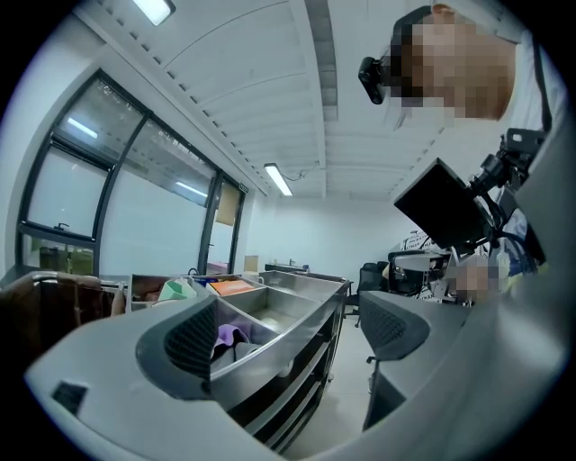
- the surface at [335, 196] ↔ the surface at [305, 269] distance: 207cm
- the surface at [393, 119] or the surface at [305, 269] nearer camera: The surface at [393, 119]
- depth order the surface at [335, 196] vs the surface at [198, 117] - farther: The surface at [335, 196]
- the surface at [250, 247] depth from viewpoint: 315cm
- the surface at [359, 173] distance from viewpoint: 252cm
